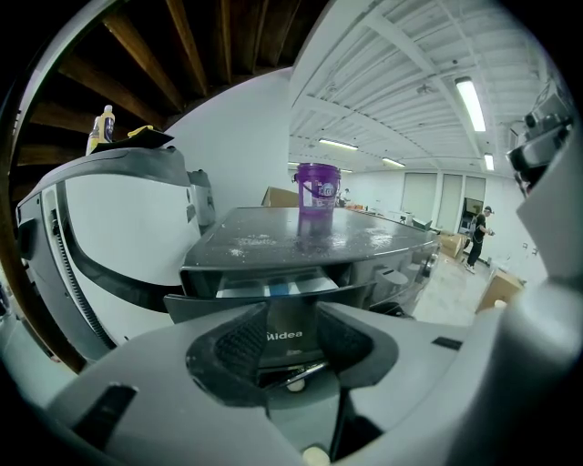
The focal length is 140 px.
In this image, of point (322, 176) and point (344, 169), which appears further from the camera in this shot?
point (344, 169)

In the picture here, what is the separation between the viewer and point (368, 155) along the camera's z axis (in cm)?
406.6

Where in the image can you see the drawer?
(272, 289)

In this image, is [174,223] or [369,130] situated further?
[369,130]

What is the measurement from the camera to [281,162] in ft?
4.759

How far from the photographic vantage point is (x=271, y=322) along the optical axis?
105 millimetres

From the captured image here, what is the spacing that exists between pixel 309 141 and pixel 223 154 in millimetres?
3474

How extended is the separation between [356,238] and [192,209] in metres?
0.581

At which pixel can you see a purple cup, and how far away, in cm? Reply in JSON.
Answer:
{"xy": [315, 187], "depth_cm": 46.0}

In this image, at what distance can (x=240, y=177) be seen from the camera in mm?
1340

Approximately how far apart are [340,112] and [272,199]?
262.7 centimetres

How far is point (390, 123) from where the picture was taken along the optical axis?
2.035 meters

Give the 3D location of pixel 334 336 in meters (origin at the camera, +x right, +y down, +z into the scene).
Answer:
(0.029, 0.066, 0.074)

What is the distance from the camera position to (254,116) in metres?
1.192

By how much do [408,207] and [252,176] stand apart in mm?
6007

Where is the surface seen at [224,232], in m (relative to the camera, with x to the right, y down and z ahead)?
(-0.127, -0.003, 0.253)

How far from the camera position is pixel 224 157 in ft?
4.017

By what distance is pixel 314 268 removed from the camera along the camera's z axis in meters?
0.161

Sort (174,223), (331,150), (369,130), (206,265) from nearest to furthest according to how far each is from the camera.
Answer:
(206,265), (174,223), (369,130), (331,150)
